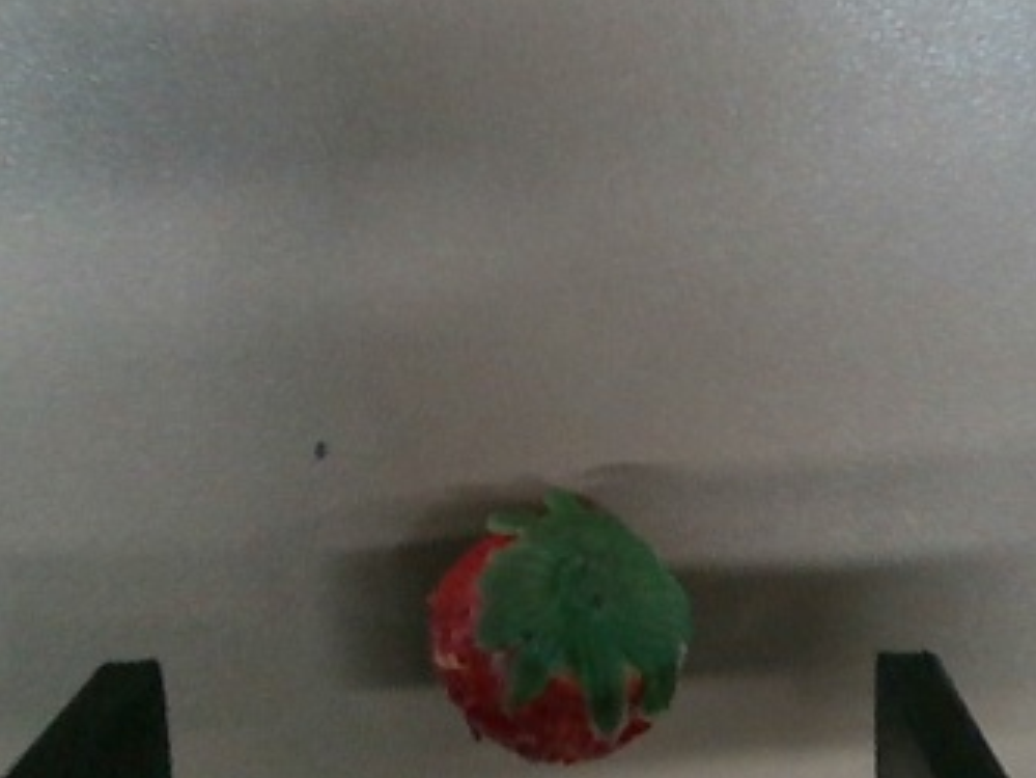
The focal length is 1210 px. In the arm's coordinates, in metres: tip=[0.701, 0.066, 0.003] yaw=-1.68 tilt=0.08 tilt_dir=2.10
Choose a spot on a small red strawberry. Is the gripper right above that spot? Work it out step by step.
Small red strawberry: pixel (555, 620)
Going straight down, the gripper lands at: (522, 673)
Error right in the image ≈ 0.005 m
Error up in the image ≈ 0.015 m
Image right, in the arm's axes = (cos(yaw), sin(yaw)) = (cos(-1.68), sin(-1.68)) = (-0.109, -0.994)
Image up, in the arm's axes = (-sin(yaw), cos(yaw)) = (0.994, -0.109)
Move = error right × image right + error up × image up = 0.005 × (-0.109, -0.994) + 0.015 × (0.994, -0.109) = (0.014, -0.007) m
Target = tip + move = (0.701, 0.066) + (0.014, -0.007) = (0.715, 0.059) m
Length of the move = √(0.014² + (-0.007)²) = 0.016 m
Lined up (within 0.02 m)? 0.016 < 0.02, so yes
